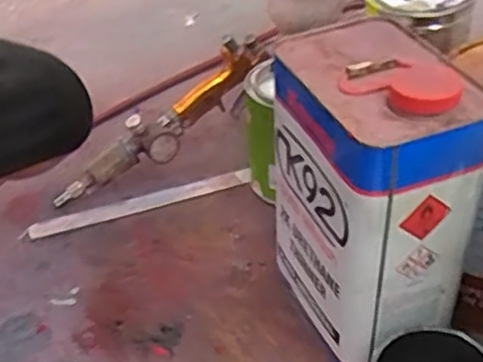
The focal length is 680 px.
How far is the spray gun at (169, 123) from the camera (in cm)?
81.7
